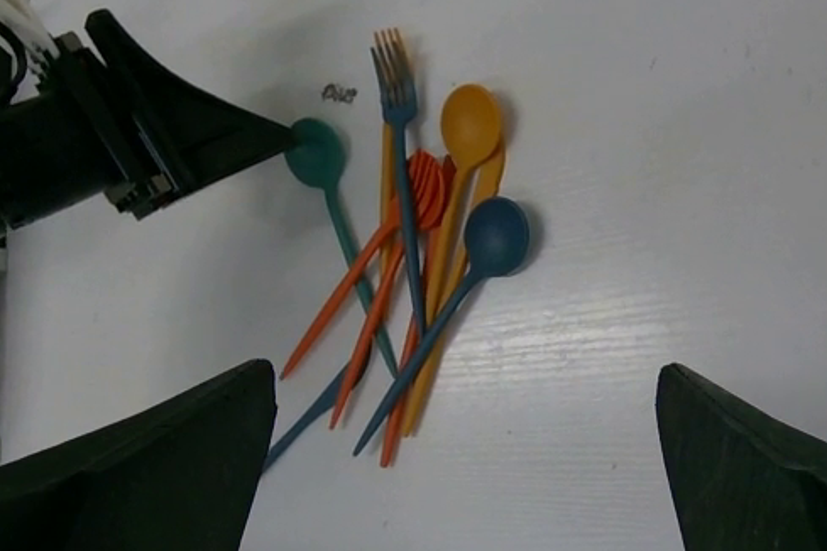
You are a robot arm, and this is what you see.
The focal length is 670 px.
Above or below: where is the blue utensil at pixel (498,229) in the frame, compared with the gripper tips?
In the frame, the blue utensil at pixel (498,229) is above the gripper tips.
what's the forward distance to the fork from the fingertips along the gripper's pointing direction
299 millimetres along the approach axis.
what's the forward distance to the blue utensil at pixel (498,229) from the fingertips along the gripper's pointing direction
176 millimetres along the approach axis.
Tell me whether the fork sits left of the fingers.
yes
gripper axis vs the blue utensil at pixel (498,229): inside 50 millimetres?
no
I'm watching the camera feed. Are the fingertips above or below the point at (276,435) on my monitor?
In the image, the fingertips are above the point at (276,435).
